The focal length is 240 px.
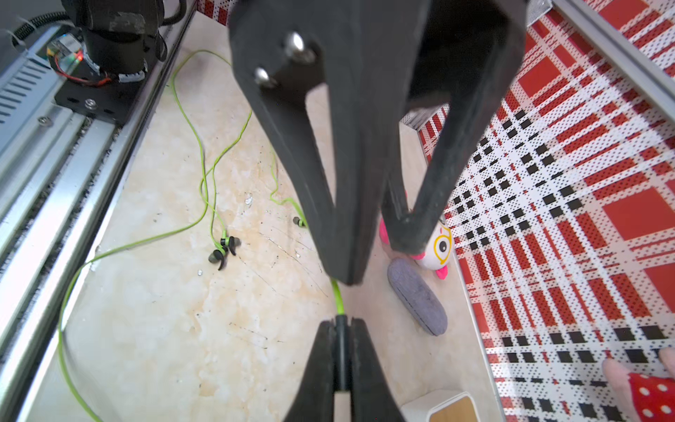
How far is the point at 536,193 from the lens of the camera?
56.3 cm

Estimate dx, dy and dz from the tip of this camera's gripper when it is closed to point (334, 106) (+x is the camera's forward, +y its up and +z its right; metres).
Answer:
(-0.041, 0.072, -0.002)

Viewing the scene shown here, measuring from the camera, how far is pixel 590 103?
1.650 ft

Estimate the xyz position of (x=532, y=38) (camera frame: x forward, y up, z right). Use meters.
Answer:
(0.619, 0.413, 0.504)

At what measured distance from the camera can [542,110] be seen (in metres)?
0.576

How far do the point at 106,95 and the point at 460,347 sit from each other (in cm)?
76.0

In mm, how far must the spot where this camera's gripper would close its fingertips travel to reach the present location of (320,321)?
305

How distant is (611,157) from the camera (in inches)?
18.25

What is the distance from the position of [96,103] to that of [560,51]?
36.08 inches

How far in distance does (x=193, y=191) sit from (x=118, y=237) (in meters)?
0.102

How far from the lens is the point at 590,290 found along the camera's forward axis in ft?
1.501

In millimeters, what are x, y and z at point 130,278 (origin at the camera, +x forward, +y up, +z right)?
(276, -78, -245)

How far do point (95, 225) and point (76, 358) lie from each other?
0.132 m

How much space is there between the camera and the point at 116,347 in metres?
0.247

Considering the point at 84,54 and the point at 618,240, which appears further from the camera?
the point at 618,240

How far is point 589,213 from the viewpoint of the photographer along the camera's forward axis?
18.85 inches

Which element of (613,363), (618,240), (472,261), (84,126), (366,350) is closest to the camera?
(366,350)

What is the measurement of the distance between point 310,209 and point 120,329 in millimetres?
309

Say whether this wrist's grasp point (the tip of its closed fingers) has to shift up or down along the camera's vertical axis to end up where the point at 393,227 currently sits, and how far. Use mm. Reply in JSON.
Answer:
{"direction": "up", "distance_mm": 42}

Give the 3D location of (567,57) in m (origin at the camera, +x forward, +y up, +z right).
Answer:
(0.549, 0.326, 0.530)

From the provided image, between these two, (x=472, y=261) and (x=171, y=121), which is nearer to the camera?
(x=171, y=121)

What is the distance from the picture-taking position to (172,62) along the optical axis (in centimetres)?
43.3

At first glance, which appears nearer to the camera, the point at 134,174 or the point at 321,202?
the point at 321,202

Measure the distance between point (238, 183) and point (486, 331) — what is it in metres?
0.673

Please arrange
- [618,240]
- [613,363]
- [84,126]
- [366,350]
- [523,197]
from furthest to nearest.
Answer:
[523,197] → [618,240] → [613,363] → [84,126] → [366,350]

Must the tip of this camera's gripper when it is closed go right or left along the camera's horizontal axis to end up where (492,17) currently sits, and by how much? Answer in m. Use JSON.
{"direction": "right", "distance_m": 0.046}

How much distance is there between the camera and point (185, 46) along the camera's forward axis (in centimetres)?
46.5
